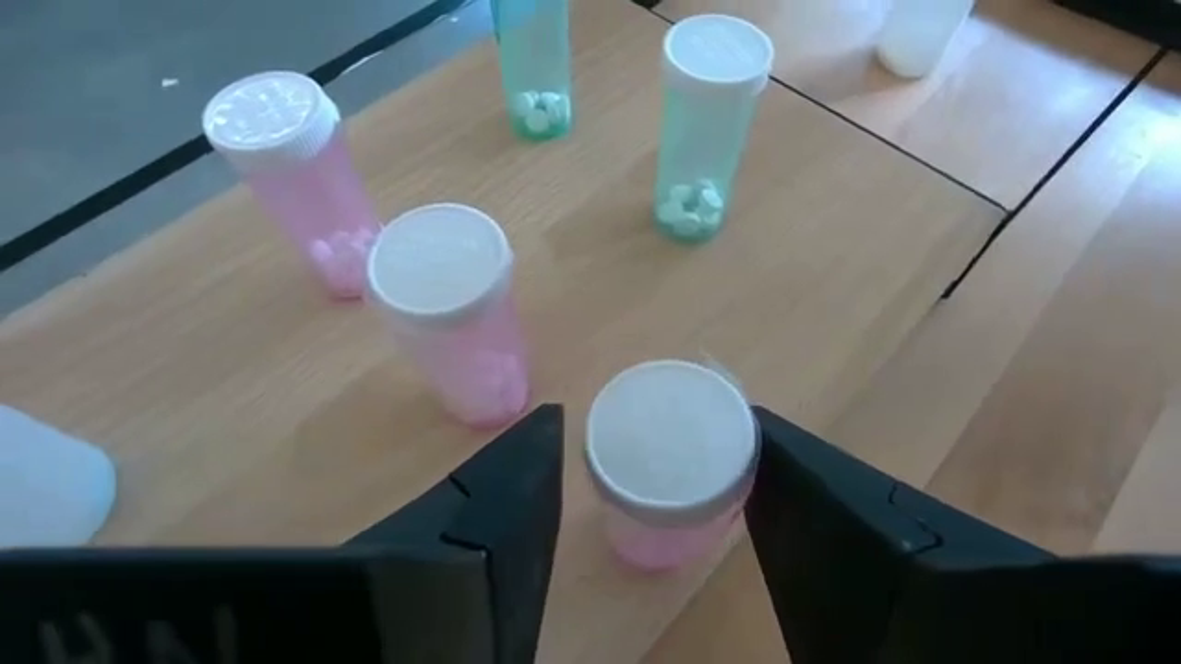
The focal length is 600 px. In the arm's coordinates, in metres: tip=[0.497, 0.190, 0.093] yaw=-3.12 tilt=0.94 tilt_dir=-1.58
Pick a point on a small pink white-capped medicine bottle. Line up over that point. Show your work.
Small pink white-capped medicine bottle: at (272, 126)
Spot straight below the gripper: (650, 441)
Offset right in the picture ≈ -0.083 m
Offset up in the picture ≈ 0.067 m
Picture right, in the arm's axes = (cos(yaw), sin(yaw)) = (cos(-3.12), sin(-3.12)) = (-1.000, -0.022)
Picture up, in the arm's axes = (-sin(yaw), cos(yaw)) = (0.022, -1.000)
Move = offset right × picture right + offset up × picture up = -0.083 × (-1.000, -0.022) + 0.067 × (0.022, -1.000) = (0.084, -0.065) m
New position = tip + move = (0.497, 0.190) + (0.084, -0.065) = (0.581, 0.125) m
Length of the move = √(0.084² + (-0.065)²) = 0.106 m
Lined up already (within 0.02 m)? 0.106 ≥ 0.02, so no
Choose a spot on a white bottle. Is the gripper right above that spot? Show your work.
White bottle: at (912, 39)
Spot straight below the gripper: (650, 441)
Offset right in the picture ≈ 0.146 m
Offset up in the picture ≈ 0.236 m
Picture right, in the arm's axes = (cos(yaw), sin(yaw)) = (cos(-3.12), sin(-3.12)) = (-1.000, -0.022)
Picture up, in the arm's axes = (-sin(yaw), cos(yaw)) = (0.022, -1.000)
Move = offset right × picture right + offset up × picture up = 0.146 × (-1.000, -0.022) + 0.236 × (0.022, -1.000) = (-0.141, -0.239) m
New position = tip + move = (0.497, 0.190) + (-0.141, -0.239) = (0.356, -0.049) m
Length of the move = √((-0.141)² + (-0.239)²) = 0.277 m
Lined up (within 0.02 m)? 0.277 ≥ 0.02, so no
